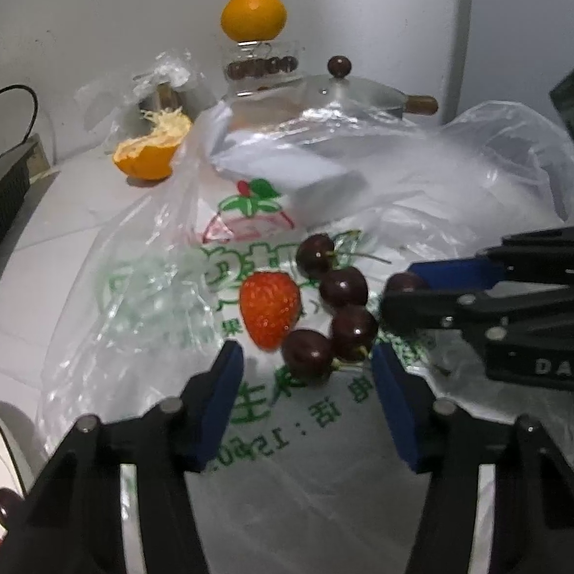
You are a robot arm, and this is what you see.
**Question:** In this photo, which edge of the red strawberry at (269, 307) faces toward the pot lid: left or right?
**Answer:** Right

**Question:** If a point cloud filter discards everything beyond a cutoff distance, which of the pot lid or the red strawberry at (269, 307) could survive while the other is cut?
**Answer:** The red strawberry

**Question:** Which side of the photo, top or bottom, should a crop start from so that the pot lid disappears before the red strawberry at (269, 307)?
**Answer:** Top

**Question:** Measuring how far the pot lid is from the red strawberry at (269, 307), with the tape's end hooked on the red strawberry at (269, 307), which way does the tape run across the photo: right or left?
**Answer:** Right

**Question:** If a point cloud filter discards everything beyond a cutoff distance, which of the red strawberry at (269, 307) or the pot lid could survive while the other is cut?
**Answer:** The red strawberry

